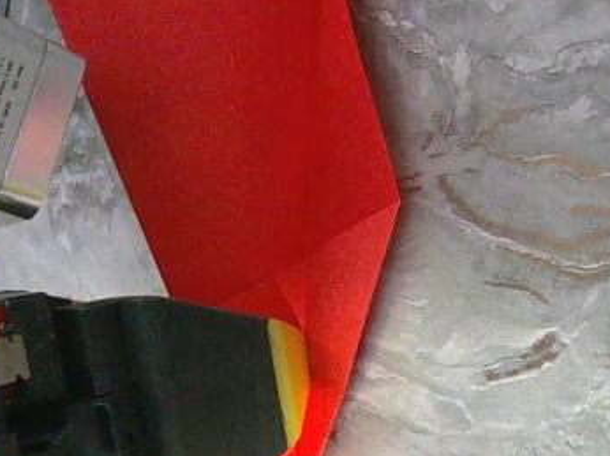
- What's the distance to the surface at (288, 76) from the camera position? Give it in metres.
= 0.205
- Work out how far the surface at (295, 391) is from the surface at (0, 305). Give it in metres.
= 0.074
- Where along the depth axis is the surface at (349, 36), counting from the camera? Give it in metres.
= 0.194
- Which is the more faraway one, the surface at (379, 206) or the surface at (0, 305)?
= surface at (379, 206)
